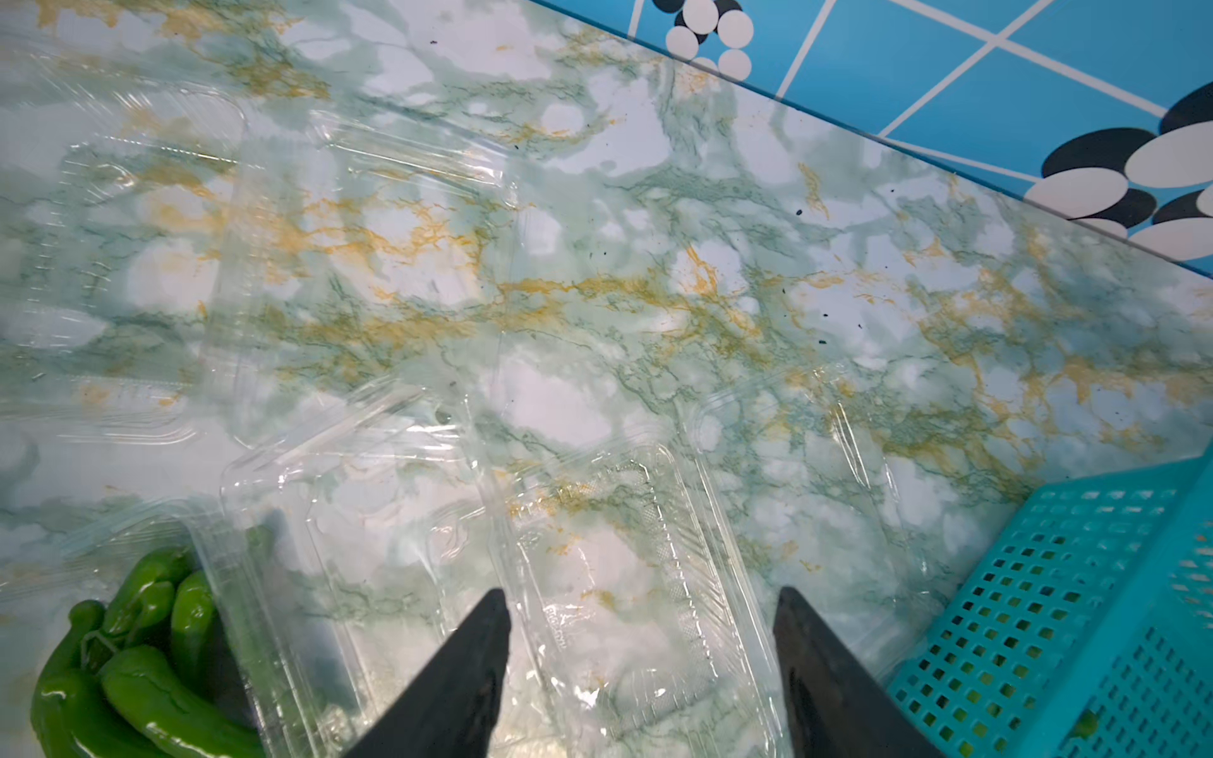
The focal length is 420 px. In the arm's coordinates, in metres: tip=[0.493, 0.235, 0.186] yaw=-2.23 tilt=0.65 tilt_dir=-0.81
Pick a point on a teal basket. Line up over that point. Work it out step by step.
Teal basket: pixel (1076, 627)
Going straight down, the gripper lands at: (595, 513)
Error right in the image ≈ 0.204 m
Error up in the image ≈ -0.035 m
Image right, in the arm's axes = (cos(yaw), sin(yaw)) = (cos(-2.23), sin(-2.23)) = (-0.612, -0.790)
Image up, in the arm's axes = (-sin(yaw), cos(yaw)) = (0.790, -0.612)
Move = error right × image right + error up × image up = 0.204 × (-0.612, -0.790) + (-0.035) × (0.790, -0.612) = (-0.152, -0.140) m
Target = tip + move = (0.493, 0.235) + (-0.152, -0.140) = (0.341, 0.095) m
Distance to move = √((-0.152)² + (-0.140)²) = 0.207 m
Lined up to begin with (within 0.02 m)? 0.207 ≥ 0.02, so no
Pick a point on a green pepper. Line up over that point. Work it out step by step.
Green pepper: pixel (196, 617)
Going straight down, the gripper lands at: (595, 513)
Error right in the image ≈ -0.205 m
Error up in the image ≈ -0.046 m
Image right, in the arm's axes = (cos(yaw), sin(yaw)) = (cos(-2.23), sin(-2.23)) = (-0.612, -0.790)
Image up, in the arm's axes = (-sin(yaw), cos(yaw)) = (0.790, -0.612)
Move = error right × image right + error up × image up = -0.205 × (-0.612, -0.790) + (-0.046) × (0.790, -0.612) = (0.089, 0.190) m
Target = tip + move = (0.493, 0.235) + (0.089, 0.190) = (0.582, 0.425) m
Distance to move = √(0.089² + 0.190²) = 0.210 m
Lined up to begin with (within 0.02 m)? 0.210 ≥ 0.02, so no
